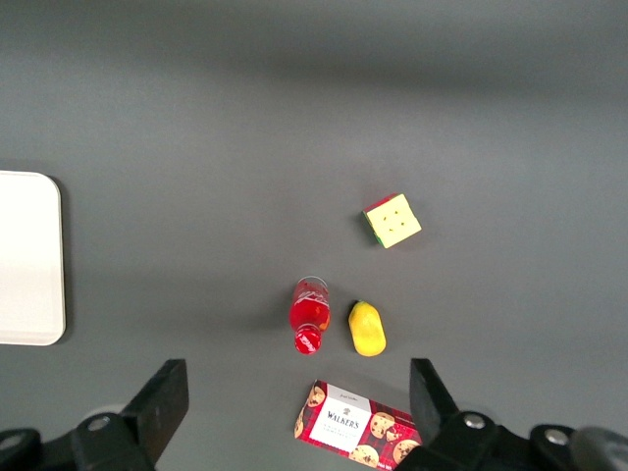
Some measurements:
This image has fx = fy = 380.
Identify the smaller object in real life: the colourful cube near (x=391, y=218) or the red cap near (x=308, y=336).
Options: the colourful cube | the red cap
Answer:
the red cap
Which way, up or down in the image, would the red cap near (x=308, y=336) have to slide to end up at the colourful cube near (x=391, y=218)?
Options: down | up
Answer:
up
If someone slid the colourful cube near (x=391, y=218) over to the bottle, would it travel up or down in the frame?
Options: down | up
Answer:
down
